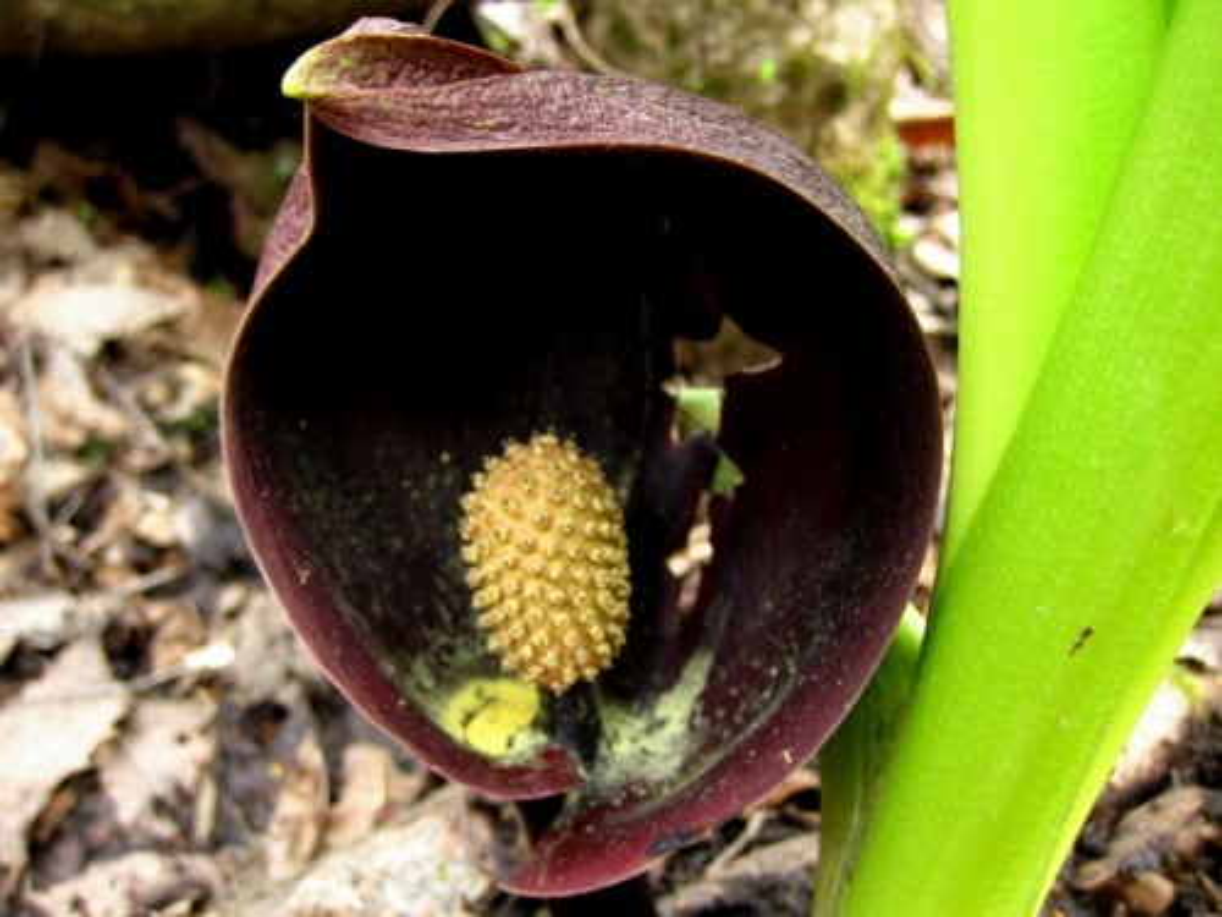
the spadix bumpy texture how wide
In cm, please.
Maybe 1.8 centimeters.
Guess the length of the spadix bumpy texture. In cm, please.
Maybe 2.8 centimeters.
Estimate the camera's range to the spadix bumpy texture. In cm, please.
It's 23.0 centimeters away.
